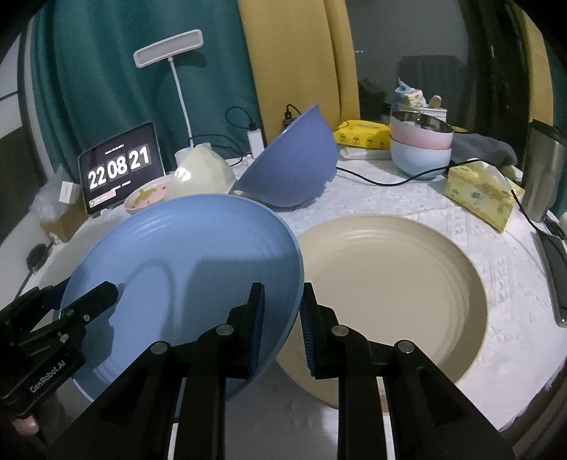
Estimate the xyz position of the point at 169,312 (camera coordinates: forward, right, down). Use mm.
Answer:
(140, -84, 61)

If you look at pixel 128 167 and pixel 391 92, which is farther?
pixel 391 92

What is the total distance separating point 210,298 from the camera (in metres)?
0.145

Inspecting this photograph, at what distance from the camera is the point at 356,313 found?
0.157 m

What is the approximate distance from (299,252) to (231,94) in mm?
464

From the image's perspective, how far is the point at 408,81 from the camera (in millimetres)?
613

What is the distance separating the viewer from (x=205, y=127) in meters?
0.449

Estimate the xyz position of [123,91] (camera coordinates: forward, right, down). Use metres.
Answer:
(0.364, -0.409, -0.363)

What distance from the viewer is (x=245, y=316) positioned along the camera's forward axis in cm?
8.7

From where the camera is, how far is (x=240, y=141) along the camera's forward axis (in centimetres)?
49.1

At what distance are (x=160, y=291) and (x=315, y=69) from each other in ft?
1.555

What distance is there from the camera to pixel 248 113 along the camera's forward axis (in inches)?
18.12

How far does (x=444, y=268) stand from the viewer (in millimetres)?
163

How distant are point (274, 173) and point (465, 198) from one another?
265 millimetres

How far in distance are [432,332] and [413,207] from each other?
182 millimetres

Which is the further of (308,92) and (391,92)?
(391,92)

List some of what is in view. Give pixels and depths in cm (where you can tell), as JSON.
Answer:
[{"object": "blue bowl", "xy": [294, 163], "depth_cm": 21.8}, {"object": "beige plate", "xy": [397, 283], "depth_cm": 17.2}, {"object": "yellow tissue box", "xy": [478, 191]}, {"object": "steel flask", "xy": [542, 170]}]

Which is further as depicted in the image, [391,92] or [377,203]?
[391,92]
